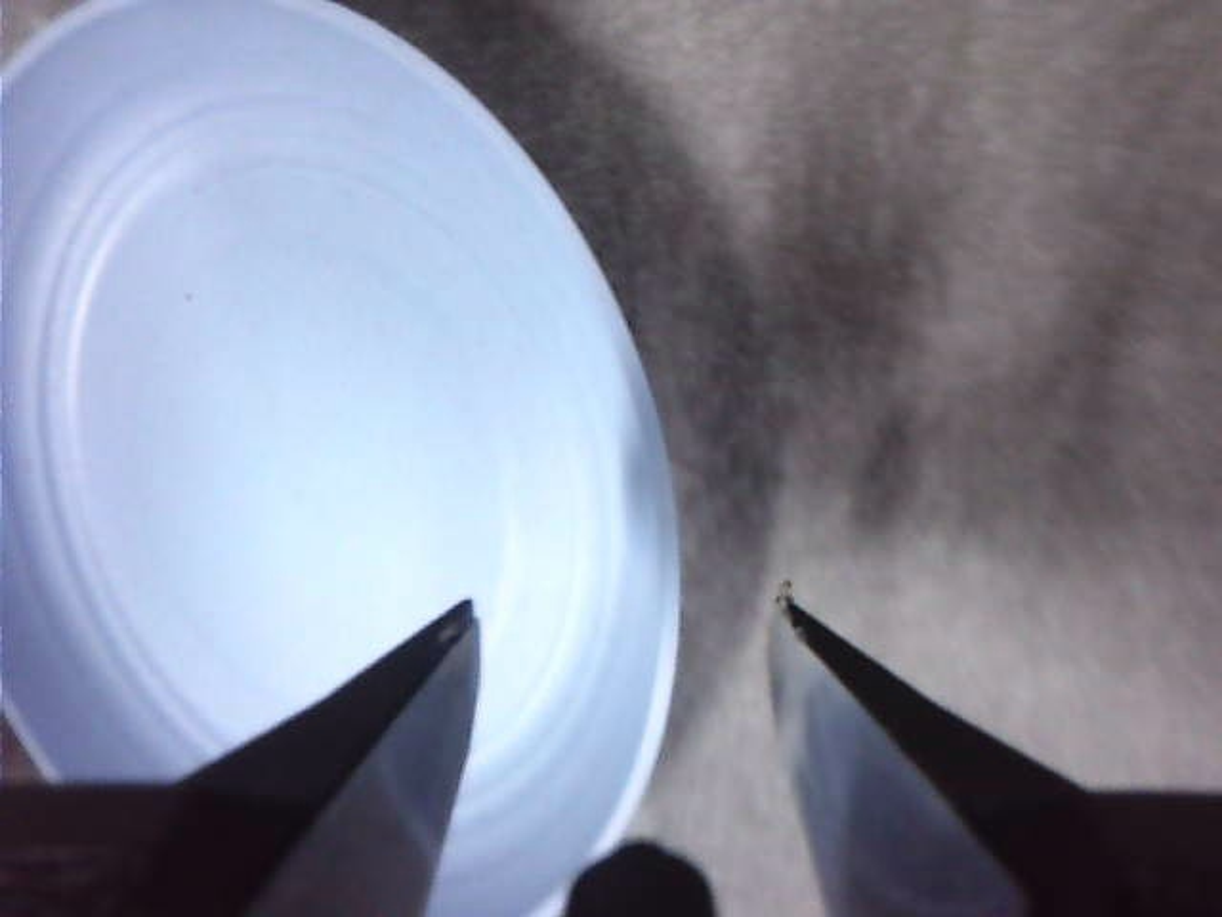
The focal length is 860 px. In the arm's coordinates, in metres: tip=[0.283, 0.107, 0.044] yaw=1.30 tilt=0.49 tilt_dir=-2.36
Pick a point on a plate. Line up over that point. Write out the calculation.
Plate: pixel (329, 400)
Spot straight below the gripper: (702, 568)
Error right in the image ≈ -0.084 m
Error up in the image ≈ 0.030 m
Image right, in the arm's axes = (cos(yaw), sin(yaw)) = (cos(1.30), sin(1.30)) = (0.267, 0.964)
Image up, in the arm's axes = (-sin(yaw), cos(yaw)) = (-0.964, 0.267)
Move = error right · image right + error up · image up = -0.084 · (0.267, 0.964) + 0.030 · (-0.964, 0.267) = (-0.051, -0.073) m
New position = tip + move = (0.283, 0.107) + (-0.051, -0.073) = (0.232, 0.034) m
Distance to move = √((-0.051)² + (-0.073)²) = 0.089 m
Already lined up (within 0.02 m)? 0.089 ≥ 0.02, so no
